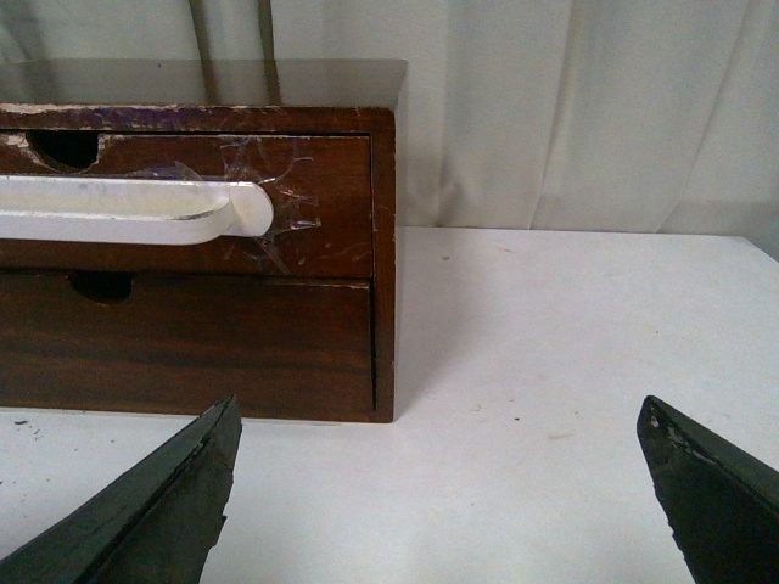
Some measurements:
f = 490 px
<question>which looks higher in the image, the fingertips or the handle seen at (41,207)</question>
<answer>the handle seen at (41,207)</answer>
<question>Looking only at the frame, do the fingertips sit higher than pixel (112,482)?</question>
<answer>yes</answer>
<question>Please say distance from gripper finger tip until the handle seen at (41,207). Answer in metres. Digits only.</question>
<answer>0.250</answer>
